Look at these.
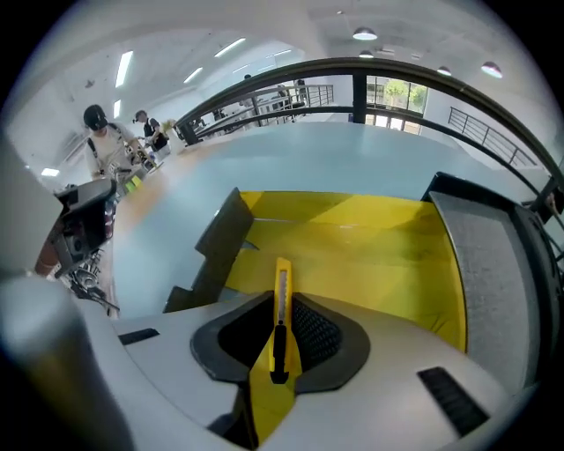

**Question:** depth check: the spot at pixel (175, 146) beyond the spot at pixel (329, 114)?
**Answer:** No

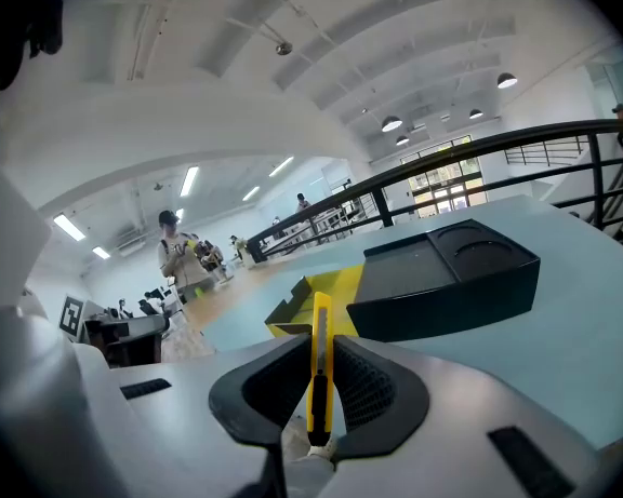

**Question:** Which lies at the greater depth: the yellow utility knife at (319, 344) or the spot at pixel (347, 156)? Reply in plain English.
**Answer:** The more distant is the spot at pixel (347, 156).

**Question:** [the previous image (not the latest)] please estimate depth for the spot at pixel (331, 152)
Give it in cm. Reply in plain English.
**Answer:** That's 25.9 centimetres.

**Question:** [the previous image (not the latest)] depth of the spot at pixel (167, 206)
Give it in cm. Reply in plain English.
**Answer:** Roughly 28.2 centimetres.

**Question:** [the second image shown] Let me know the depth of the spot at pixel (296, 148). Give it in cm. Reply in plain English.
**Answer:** 292.4 centimetres, roughly.

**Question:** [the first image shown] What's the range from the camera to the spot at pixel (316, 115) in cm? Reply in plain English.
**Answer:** Estimated at 340.4 centimetres.

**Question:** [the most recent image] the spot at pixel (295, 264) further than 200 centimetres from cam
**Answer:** No

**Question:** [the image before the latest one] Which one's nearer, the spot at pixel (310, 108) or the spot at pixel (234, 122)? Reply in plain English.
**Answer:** Pretty sure it's the spot at pixel (310, 108).

